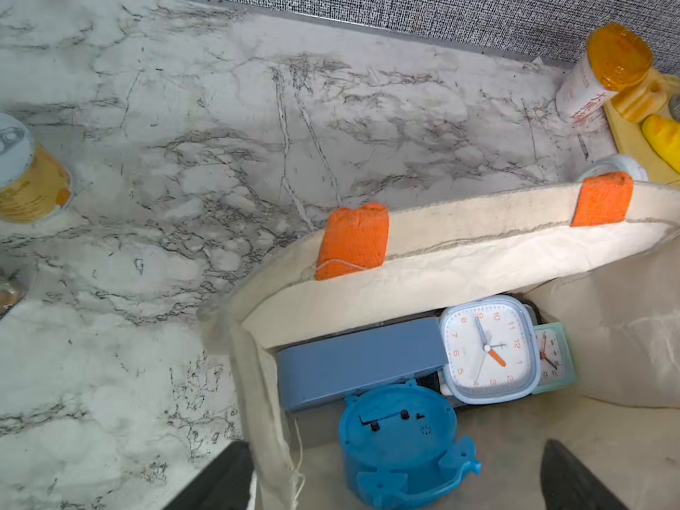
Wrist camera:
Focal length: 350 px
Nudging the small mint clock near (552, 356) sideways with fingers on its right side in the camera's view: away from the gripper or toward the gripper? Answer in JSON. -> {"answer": "toward the gripper"}
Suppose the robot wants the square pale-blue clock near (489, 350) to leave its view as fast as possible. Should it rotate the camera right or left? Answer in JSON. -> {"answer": "left"}
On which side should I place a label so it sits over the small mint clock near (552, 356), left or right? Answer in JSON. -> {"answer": "right"}
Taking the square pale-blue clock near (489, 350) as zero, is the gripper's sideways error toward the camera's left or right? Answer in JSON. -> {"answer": "left"}
